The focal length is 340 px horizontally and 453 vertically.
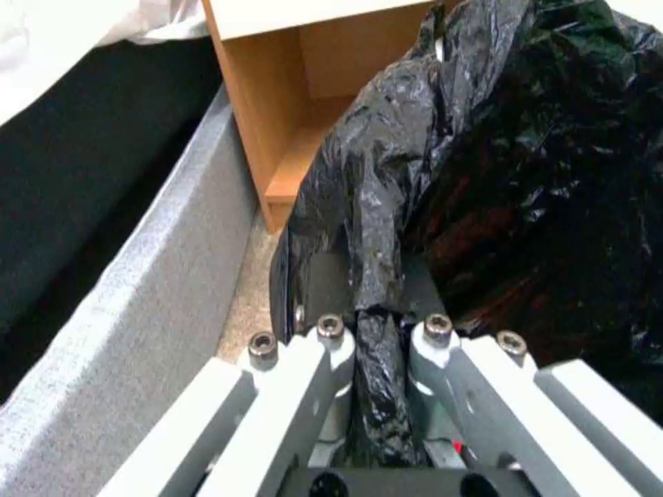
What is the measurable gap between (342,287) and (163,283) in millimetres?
354

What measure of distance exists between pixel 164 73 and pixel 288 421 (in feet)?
1.66

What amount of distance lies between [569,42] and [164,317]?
0.42 metres

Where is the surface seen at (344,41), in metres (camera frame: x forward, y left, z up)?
(0.735, -0.028, 0.342)

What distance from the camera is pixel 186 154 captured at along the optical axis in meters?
0.50

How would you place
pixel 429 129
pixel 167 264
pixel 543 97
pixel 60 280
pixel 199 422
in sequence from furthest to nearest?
pixel 167 264 → pixel 60 280 → pixel 543 97 → pixel 429 129 → pixel 199 422

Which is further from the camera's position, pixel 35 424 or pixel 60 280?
pixel 60 280

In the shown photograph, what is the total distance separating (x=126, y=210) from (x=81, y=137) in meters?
0.08

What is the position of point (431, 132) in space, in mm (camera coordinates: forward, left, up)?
(122, -36, 32)

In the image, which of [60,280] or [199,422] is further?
[60,280]

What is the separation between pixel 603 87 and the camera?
14.7cm

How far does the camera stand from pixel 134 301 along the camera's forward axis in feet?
1.18

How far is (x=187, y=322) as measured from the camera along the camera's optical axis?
0.44 metres

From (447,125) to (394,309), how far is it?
0.06 metres

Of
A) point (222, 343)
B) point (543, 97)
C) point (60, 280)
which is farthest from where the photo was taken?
point (222, 343)

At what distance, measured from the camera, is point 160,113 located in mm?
460

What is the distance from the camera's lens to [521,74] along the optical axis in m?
0.14

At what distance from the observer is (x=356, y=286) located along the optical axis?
104 millimetres

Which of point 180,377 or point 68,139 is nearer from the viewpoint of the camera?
point 68,139

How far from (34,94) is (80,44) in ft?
0.17

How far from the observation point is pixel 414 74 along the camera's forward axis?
132mm

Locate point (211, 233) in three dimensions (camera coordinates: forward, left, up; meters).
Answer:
(0.499, 0.178, 0.017)

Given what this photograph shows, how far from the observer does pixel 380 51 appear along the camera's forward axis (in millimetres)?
730
